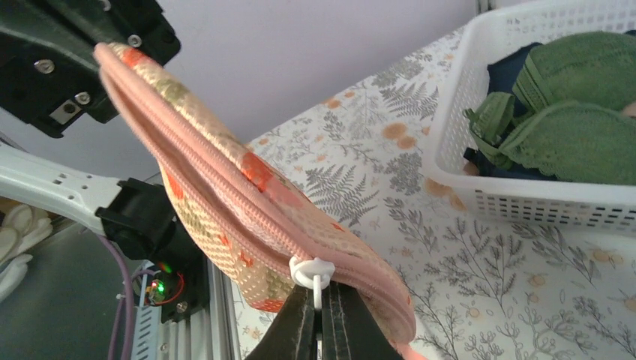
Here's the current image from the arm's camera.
> Camera distance of pixel (x=289, y=213)?
9.4 cm
> depth from camera for pixel (x=316, y=61)
69.6 cm
> Need depth of pixel (x=488, y=322) from the camera.
30.0 cm
> Which object lies further away from the lens, pixel (x=567, y=286) or pixel (x=138, y=190)?
pixel (x=138, y=190)
> If I'm looking through this camera, how far away is pixel (x=508, y=17)?
46.8 cm
> What distance separates pixel (x=138, y=190) from pixel (x=289, y=213)?
39.5 cm
> please estimate depth for pixel (x=457, y=206)
39.8 cm
